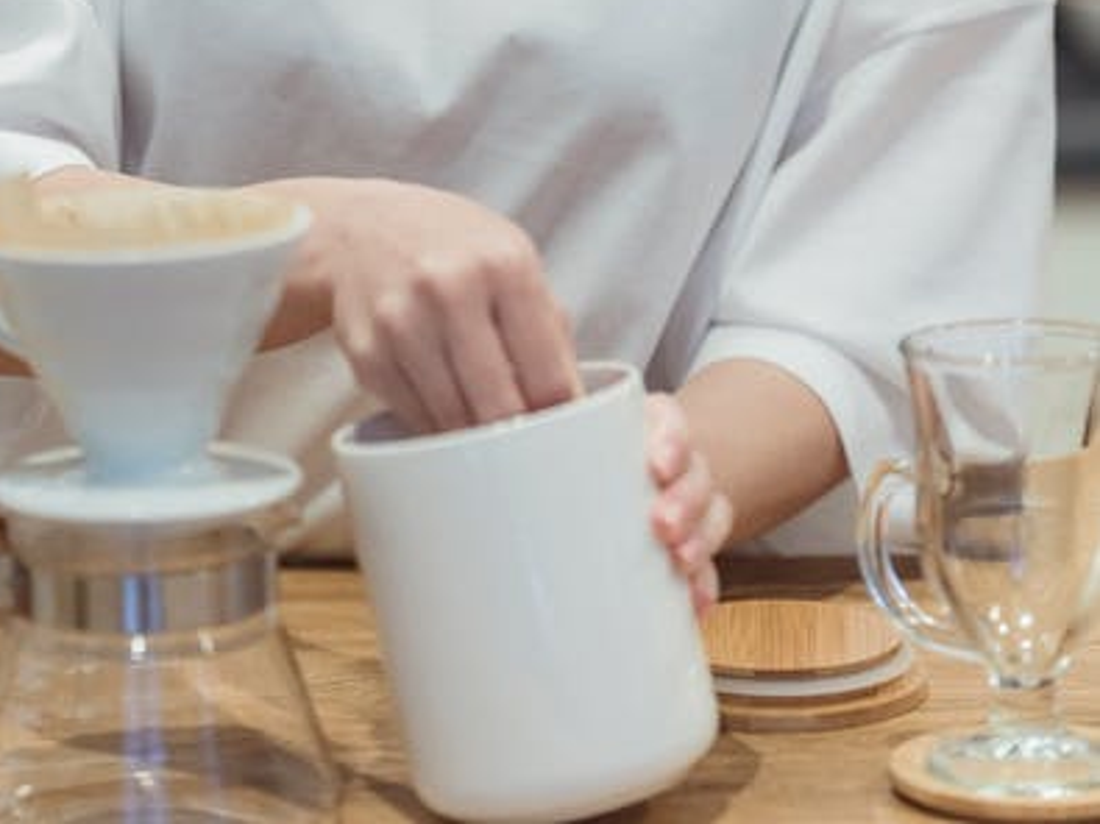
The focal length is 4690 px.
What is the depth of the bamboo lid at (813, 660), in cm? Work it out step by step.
Endpoints: (708, 661), (915, 658)
True size ≈ 7.2 cm
Apparent size = √((915 − 708)² + (661 − 658)²) = 207 px
Distance = focal length × true size / apparent size = 4690 × 7.2 / 207 = 163.1 cm
